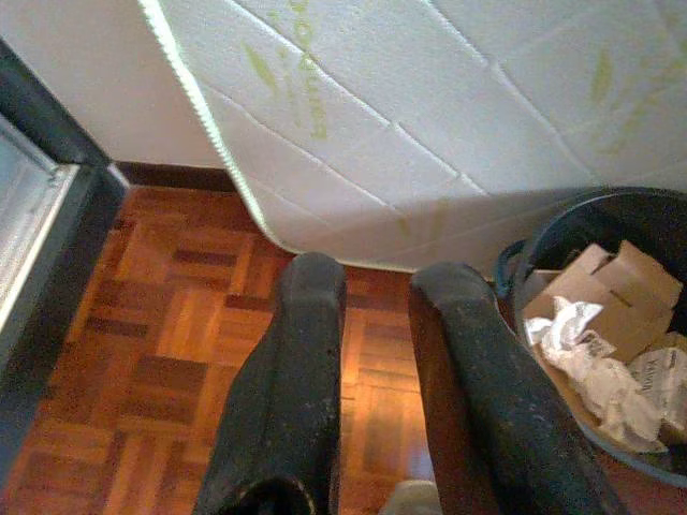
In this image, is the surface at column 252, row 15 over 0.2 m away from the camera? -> Yes
